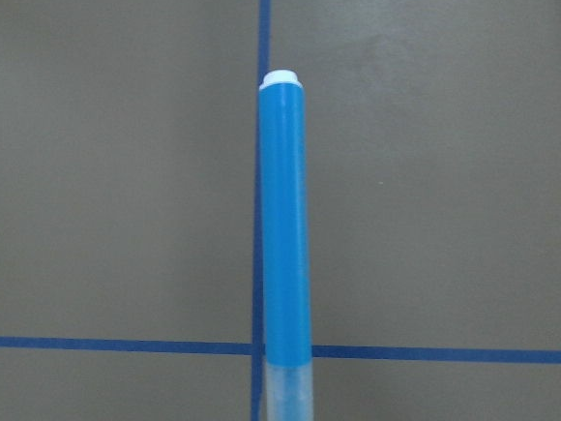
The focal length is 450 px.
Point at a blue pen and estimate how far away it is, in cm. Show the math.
Position in the image: (282, 103)
Opposite edges: (263, 261), (307, 260)
Span in pixels = √((307 - 263)² + (261 - 260)²) = 44 px
Physical span ≈ 1.5 cm
Distance from the camera = focal length · physical span / span in pixels = 450 · 1.5 / 44 = 15.3 cm
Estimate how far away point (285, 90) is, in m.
0.14
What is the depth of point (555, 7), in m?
0.35
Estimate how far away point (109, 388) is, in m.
0.40
